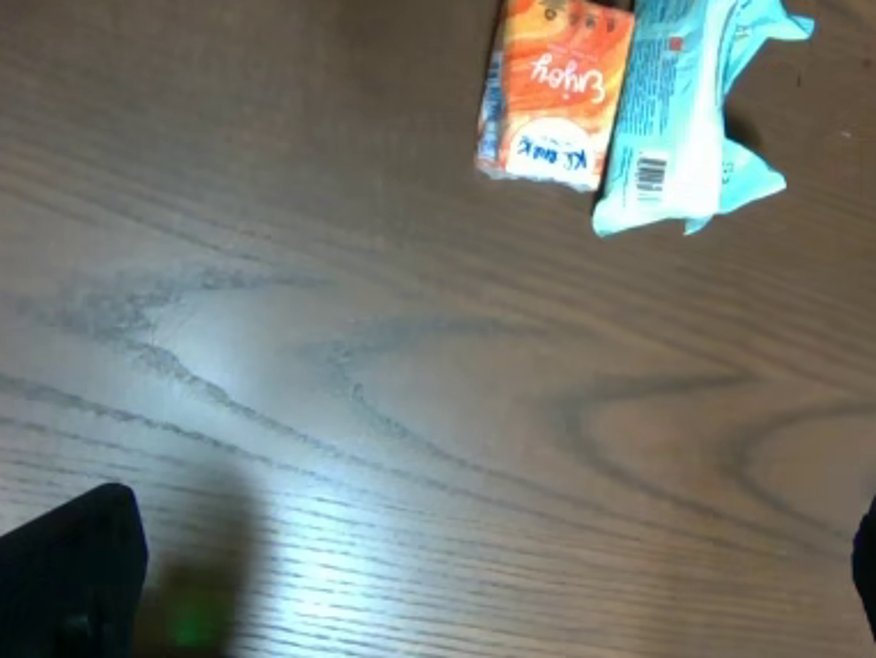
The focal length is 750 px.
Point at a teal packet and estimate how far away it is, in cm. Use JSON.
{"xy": [684, 173], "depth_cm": 31.4}
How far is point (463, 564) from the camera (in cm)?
36.2
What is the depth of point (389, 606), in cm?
35.7
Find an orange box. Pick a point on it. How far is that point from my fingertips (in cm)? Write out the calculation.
Where the fingertips would meet: pixel (490, 528), depth ≈ 9.5 cm
Orange box: pixel (562, 47), depth ≈ 29.7 cm
Forward = object depth - fingertip depth = 29.7 - 9.5 = 20.2 cm
Right of the fingertips ≈ 2.7 cm
Down from the fingertips ≈ -12.0 cm
Total distance = sqrt(forward^2 + right^2 + down^2) = sqrt(20.2^2 + 2.7^2 + (-12.0)^2) = 23.7 cm
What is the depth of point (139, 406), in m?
0.316
